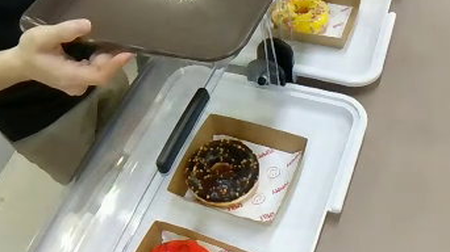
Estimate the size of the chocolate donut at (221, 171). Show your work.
Physical size ≈ 9.2 cm
Edge pixels: (198, 197), (248, 147)
Size in pixels = √((248 - 198)² + (197 - 147)²) = 71 px
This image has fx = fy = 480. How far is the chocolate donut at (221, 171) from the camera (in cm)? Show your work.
Depth = focal length × physical size / size in pixels = 480 × 9.2 / 71 = 62.2 cm
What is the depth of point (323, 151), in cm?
62.4
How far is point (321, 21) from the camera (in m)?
0.747
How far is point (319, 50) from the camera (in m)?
0.727
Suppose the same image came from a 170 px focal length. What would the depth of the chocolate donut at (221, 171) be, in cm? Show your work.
Depth = focal length × physical size / size in pixels = 170 × 9.2 / 71 = 22.0 cm
